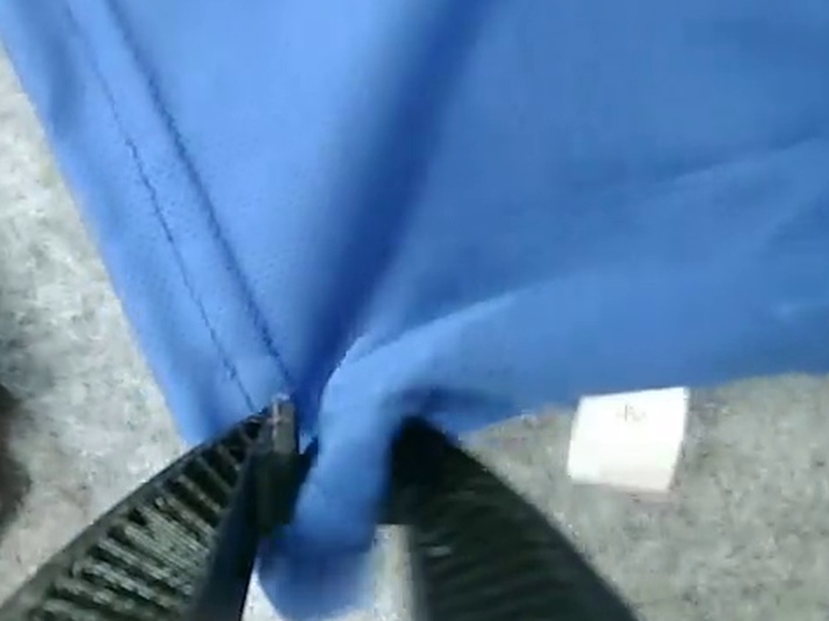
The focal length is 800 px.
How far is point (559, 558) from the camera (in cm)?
9.1
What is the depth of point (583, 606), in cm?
8.4
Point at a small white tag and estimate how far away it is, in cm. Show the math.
Pixel: (626, 435)
Edges: (571, 432), (681, 442)
Size in pixels = √((681 - 571)² + (442 - 432)²) = 110 px
Actual size ≈ 1.8 cm
Depth = focal length × actual size / size in pixels = 800 × 1.8 / 110 = 13.1 cm
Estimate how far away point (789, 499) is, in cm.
14.0
